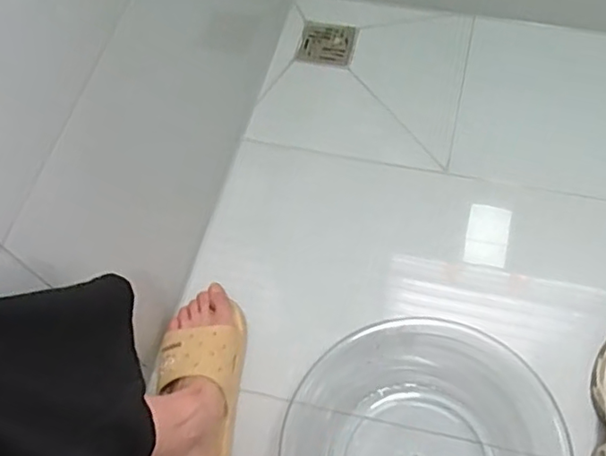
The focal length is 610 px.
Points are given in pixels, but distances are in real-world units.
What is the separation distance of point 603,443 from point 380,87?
0.678 m

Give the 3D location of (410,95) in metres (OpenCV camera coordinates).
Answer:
(0.191, -0.234, 1.083)

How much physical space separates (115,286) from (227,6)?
617 mm

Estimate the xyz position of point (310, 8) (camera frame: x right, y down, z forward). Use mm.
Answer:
(15, -419, 1191)

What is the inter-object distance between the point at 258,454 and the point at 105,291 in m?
0.377

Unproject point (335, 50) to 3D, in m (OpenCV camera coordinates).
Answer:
(0.061, -0.329, 1.151)

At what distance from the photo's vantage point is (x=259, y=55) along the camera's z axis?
114.9 cm

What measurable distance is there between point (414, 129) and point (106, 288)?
0.632 m

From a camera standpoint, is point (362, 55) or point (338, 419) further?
point (362, 55)

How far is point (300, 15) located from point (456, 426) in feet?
2.661

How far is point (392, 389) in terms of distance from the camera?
2.617 ft

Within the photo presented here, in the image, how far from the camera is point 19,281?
0.541 m

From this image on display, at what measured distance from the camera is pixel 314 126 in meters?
1.043

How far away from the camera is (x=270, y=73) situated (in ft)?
3.671

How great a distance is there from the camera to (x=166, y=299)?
2.927 feet

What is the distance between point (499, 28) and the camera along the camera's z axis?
1.151 meters

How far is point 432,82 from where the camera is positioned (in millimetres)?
1093

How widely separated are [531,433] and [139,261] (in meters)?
0.575

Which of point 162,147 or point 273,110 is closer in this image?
point 162,147

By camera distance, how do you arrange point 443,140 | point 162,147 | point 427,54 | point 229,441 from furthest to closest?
point 427,54
point 443,140
point 162,147
point 229,441

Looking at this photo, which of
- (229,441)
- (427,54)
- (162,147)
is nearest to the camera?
(229,441)

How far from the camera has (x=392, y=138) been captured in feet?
3.387

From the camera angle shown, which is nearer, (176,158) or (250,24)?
(176,158)
